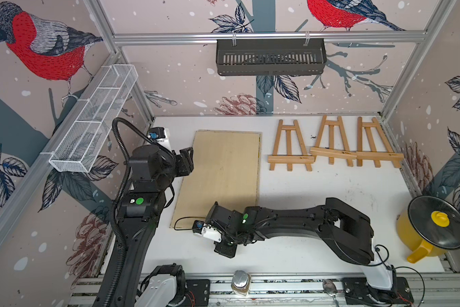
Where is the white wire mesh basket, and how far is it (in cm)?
(75, 152), 70.7 cm
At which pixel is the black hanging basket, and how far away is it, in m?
(233, 59), 0.953 m
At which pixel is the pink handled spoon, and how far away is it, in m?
(329, 286), 0.769 m
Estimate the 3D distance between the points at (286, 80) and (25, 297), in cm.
110.4
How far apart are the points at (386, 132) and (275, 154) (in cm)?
57.6
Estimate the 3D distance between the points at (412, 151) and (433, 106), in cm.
22.0
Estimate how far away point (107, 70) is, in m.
0.891
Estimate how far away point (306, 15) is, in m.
0.912
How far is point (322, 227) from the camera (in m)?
0.496
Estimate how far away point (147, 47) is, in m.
1.007
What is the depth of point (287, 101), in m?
1.224
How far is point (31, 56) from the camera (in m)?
0.635
